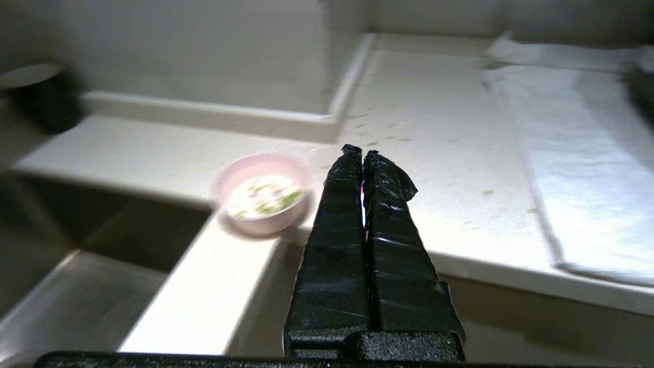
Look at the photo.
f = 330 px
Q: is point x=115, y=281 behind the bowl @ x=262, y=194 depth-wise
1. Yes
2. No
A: 1.
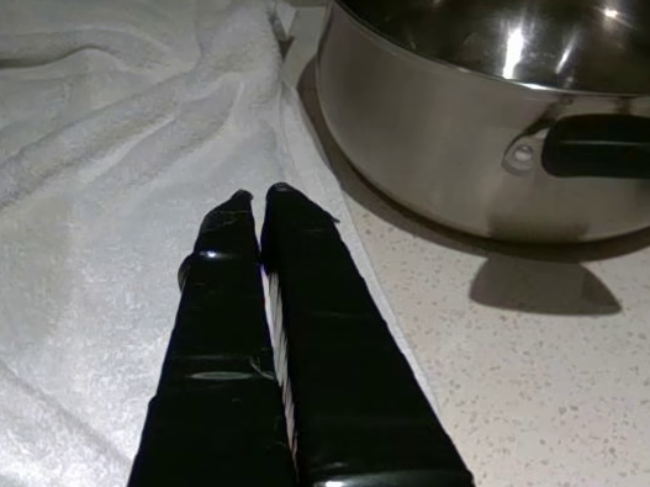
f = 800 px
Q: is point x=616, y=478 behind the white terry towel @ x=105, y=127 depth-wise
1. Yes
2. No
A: 2.
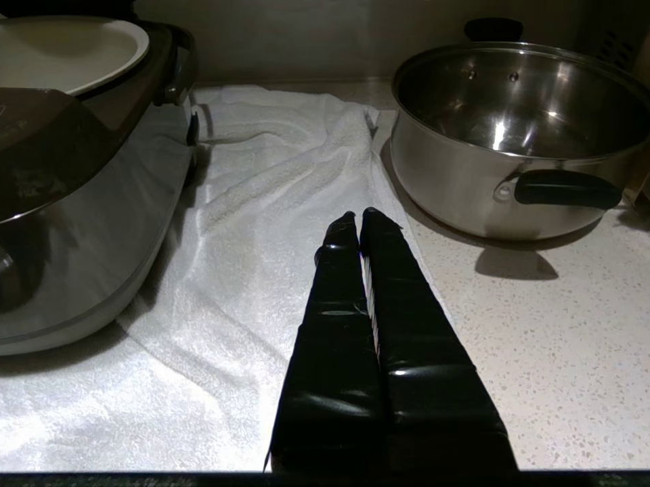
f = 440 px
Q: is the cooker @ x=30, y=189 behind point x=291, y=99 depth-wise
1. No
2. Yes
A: 1.
